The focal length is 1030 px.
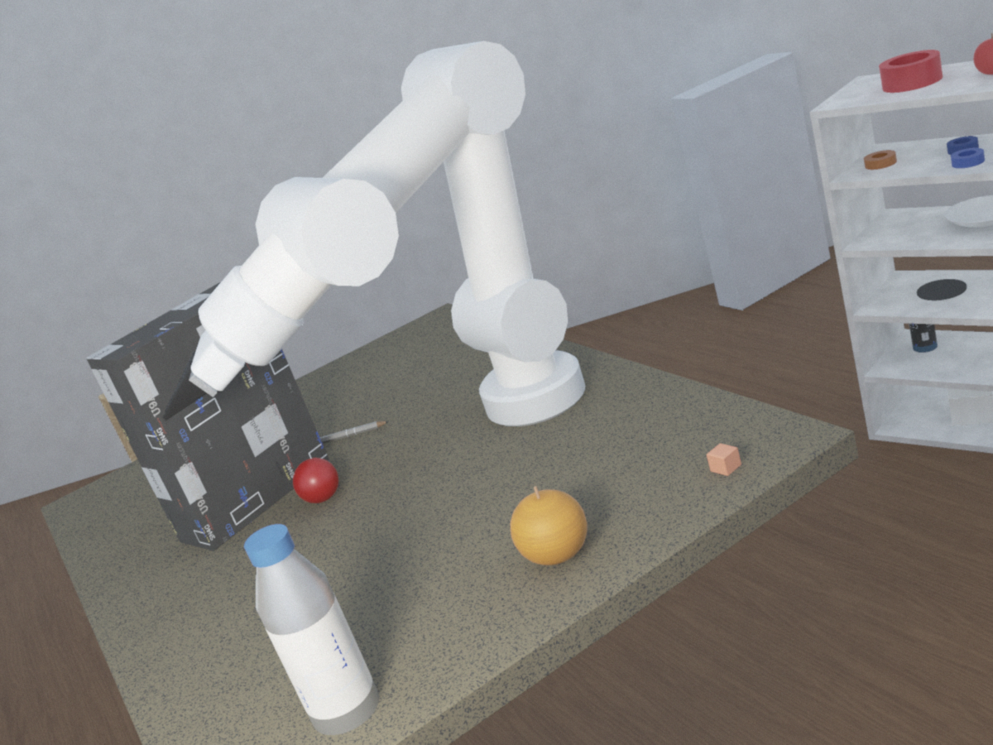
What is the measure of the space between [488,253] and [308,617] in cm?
44.3

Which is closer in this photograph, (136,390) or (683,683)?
(136,390)

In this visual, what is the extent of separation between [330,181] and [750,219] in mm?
2548

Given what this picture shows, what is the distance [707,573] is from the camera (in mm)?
2116

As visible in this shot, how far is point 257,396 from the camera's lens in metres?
1.051

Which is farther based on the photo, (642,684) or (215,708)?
(642,684)

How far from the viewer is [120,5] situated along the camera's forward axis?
3.033 meters

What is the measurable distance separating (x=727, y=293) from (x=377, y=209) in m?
2.560

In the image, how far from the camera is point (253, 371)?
104.6 centimetres

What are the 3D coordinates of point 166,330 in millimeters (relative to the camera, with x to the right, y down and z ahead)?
(-310, -39, 973)

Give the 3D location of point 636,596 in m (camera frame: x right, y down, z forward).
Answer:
(0.106, 0.169, 0.783)

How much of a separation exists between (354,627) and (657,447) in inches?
12.36

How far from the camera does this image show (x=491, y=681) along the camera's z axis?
0.728 meters

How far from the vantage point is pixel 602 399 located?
106.0 cm

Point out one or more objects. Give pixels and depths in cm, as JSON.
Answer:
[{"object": "cube", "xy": [723, 459], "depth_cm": 85.7}, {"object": "ball", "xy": [315, 480], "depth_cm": 101.7}]

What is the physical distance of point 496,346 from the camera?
103.1 cm

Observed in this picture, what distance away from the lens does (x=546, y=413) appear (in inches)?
41.29

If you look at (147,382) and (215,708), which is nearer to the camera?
(215,708)
